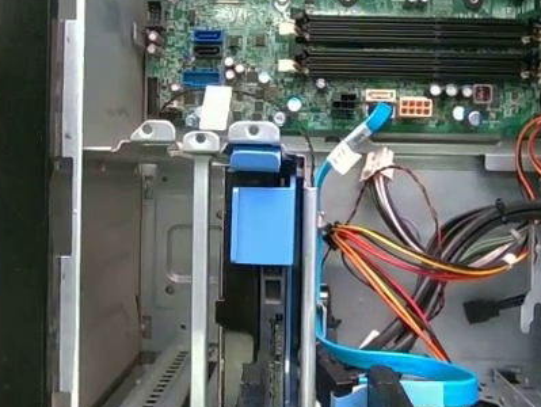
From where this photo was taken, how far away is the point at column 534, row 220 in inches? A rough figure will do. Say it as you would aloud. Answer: Eleven inches
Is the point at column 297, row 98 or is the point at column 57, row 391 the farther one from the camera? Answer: The point at column 297, row 98
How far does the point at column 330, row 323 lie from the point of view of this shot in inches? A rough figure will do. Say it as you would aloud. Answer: Thirteen inches
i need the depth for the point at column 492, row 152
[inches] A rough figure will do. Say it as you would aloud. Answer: Thirteen inches
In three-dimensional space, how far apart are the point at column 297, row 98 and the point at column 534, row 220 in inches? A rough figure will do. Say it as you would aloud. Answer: Six inches
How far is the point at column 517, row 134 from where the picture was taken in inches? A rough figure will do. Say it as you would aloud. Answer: Twelve inches
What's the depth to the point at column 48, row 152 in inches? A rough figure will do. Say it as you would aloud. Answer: Seven inches
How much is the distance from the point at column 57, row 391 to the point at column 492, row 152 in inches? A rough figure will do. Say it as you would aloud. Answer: Eleven inches
